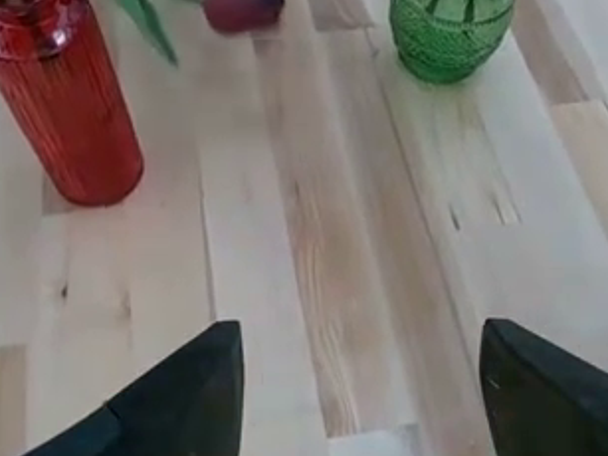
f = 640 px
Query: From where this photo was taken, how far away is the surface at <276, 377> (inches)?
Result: approx. 12.3 in
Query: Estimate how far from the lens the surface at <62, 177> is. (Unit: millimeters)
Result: approx. 340 mm
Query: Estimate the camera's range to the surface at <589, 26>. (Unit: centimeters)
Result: approx. 44.0 cm
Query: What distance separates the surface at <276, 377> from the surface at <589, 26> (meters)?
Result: approx. 0.324 m
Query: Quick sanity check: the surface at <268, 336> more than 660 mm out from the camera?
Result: nope
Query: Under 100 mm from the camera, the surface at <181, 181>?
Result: nope
